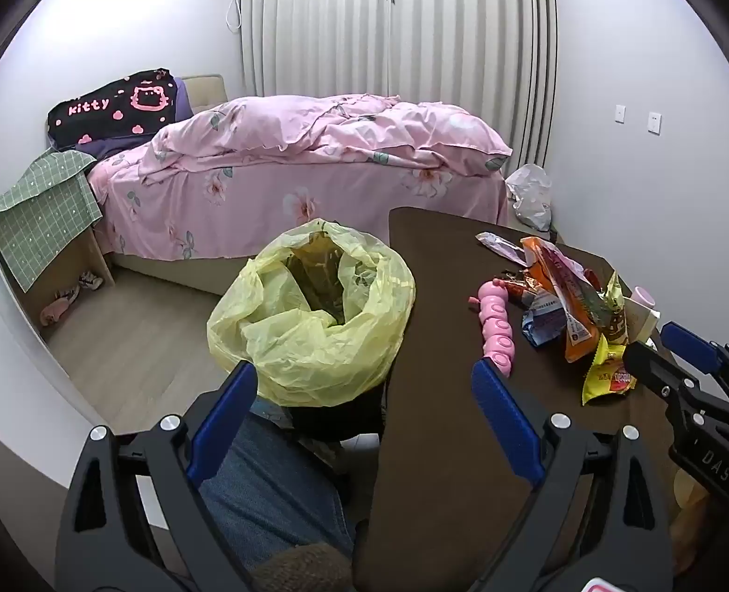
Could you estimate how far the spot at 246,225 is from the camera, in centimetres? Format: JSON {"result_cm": 78}
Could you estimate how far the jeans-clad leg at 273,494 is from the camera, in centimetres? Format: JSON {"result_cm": 21}
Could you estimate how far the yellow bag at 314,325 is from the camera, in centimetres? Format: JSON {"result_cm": 30}
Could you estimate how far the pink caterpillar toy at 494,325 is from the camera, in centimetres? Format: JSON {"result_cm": 28}
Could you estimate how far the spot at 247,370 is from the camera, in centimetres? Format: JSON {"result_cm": 10}
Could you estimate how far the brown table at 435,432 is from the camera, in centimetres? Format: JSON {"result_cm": 21}
